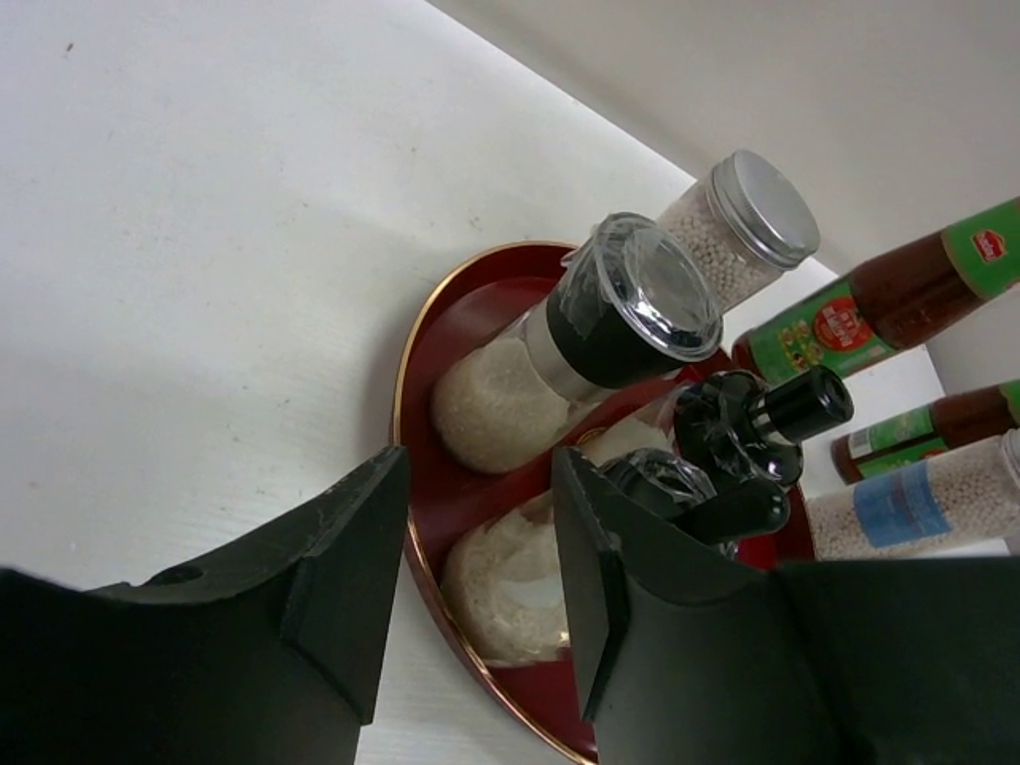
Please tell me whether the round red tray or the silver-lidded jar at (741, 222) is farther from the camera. the round red tray
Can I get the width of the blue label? approximately 47 mm
